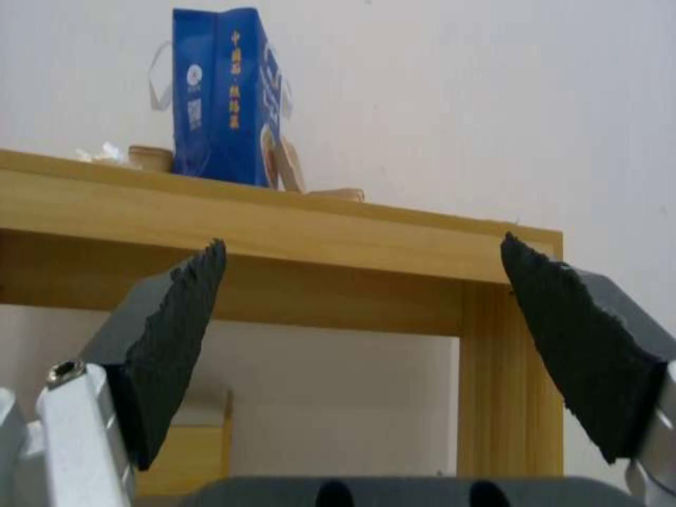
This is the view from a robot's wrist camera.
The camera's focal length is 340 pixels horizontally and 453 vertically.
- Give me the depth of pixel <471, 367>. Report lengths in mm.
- 909mm
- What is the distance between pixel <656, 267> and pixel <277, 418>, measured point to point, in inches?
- 54.4in
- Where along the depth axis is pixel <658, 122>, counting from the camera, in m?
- 1.247m
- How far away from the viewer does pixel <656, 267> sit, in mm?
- 1229mm
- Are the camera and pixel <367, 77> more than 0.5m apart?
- Yes
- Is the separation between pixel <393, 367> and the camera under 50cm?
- No
